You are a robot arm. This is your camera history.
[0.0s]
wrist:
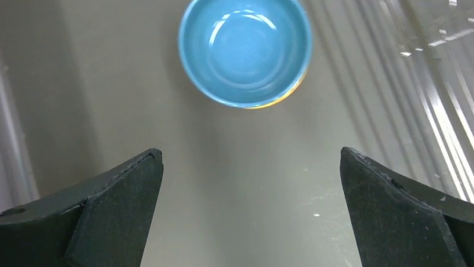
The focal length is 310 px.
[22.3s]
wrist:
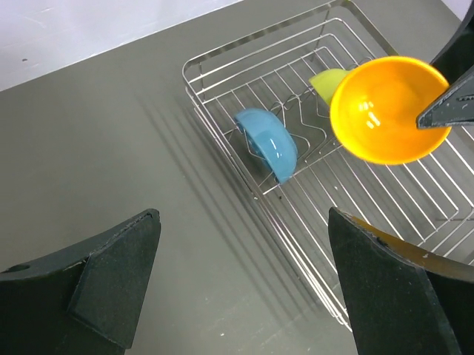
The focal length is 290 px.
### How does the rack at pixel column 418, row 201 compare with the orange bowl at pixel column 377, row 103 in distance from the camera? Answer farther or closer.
farther

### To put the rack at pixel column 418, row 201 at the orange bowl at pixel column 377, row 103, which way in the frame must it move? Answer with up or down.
up

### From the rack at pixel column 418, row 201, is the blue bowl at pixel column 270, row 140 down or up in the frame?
up

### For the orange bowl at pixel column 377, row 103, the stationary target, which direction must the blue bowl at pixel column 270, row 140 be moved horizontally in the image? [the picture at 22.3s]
right

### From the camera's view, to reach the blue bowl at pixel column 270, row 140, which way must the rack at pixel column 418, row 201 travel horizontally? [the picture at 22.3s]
left

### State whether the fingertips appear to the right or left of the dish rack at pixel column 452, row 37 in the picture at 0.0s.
left

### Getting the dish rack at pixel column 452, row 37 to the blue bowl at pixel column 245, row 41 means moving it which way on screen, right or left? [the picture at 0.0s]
left

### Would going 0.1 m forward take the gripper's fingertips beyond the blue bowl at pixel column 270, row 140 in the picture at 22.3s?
no

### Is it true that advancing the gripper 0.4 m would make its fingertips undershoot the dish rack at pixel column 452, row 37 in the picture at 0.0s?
no

